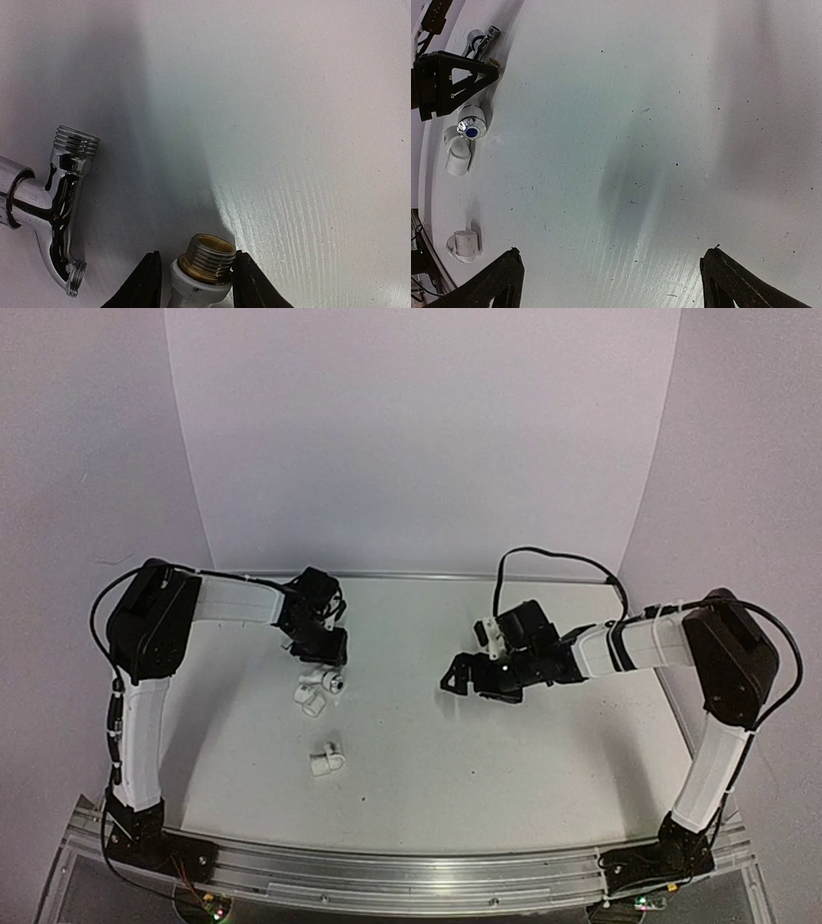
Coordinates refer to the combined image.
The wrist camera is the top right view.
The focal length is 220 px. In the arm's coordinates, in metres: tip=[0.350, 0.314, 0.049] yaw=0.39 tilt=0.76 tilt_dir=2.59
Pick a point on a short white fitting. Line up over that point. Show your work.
Short white fitting: pixel (458, 155)
Spot straight below the gripper: (653, 239)
Gap right in the image ≈ -0.250 m
Gap up in the image ≈ 0.070 m
Image right, in the arm's axes = (cos(yaw), sin(yaw)) = (cos(0.39), sin(0.39)) = (0.925, 0.380)
Image up, in the arm's axes = (-sin(yaw), cos(yaw)) = (-0.380, 0.925)
Move = gap right * image right + gap up * image up = -0.250 * (0.925, 0.380) + 0.070 * (-0.380, 0.925) = (-0.258, -0.030) m
New position = tip + move = (0.350, 0.314) + (-0.258, -0.030) = (0.092, 0.284) m
Distance to move = sqrt((-0.258)^2 + (-0.030)^2) = 0.260 m
Lined up before the move (within 0.02 m)? 0.260 >= 0.02, so no
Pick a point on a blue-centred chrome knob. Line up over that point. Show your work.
Blue-centred chrome knob: pixel (470, 123)
Spot straight below the gripper: (653, 239)
Gap right in the image ≈ -0.213 m
Gap up in the image ≈ 0.107 m
Image right, in the arm's axes = (cos(yaw), sin(yaw)) = (cos(0.39), sin(0.39)) = (0.925, 0.380)
Image up, in the arm's axes = (-sin(yaw), cos(yaw)) = (-0.380, 0.925)
Move = gap right * image right + gap up * image up = -0.213 * (0.925, 0.380) + 0.107 * (-0.380, 0.925) = (-0.238, 0.018) m
New position = tip + move = (0.350, 0.314) + (-0.238, 0.018) = (0.112, 0.332) m
Distance to move = sqrt((-0.238)^2 + 0.018^2) = 0.239 m
Lined up before the move (within 0.02 m)? 0.239 >= 0.02, so no
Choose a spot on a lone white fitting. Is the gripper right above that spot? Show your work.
Lone white fitting: pixel (463, 245)
Spot straight below the gripper: (653, 239)
Gap right in the image ≈ -0.236 m
Gap up in the image ≈ -0.047 m
Image right, in the arm's axes = (cos(yaw), sin(yaw)) = (cos(0.39), sin(0.39)) = (0.925, 0.380)
Image up, in the arm's axes = (-sin(yaw), cos(yaw)) = (-0.380, 0.925)
Move = gap right * image right + gap up * image up = -0.236 * (0.925, 0.380) + (-0.047) * (-0.380, 0.925) = (-0.200, -0.133) m
New position = tip + move = (0.350, 0.314) + (-0.200, -0.133) = (0.150, 0.181) m
Distance to move = sqrt((-0.200)^2 + (-0.133)^2) = 0.240 m
Lined up (within 0.02 m)? 0.240 >= 0.02, so no
